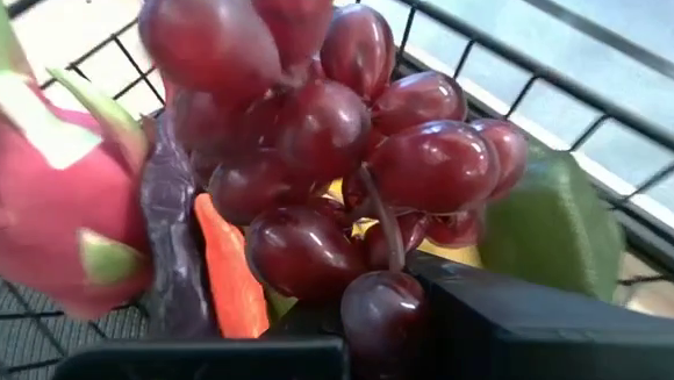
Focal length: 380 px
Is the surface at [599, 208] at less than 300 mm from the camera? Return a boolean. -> true
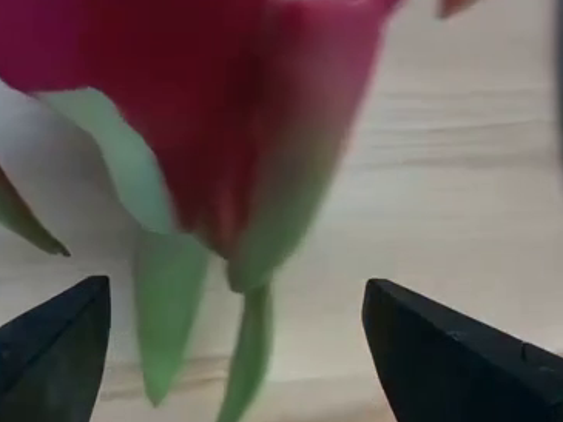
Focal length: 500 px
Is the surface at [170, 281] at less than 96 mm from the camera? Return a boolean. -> false
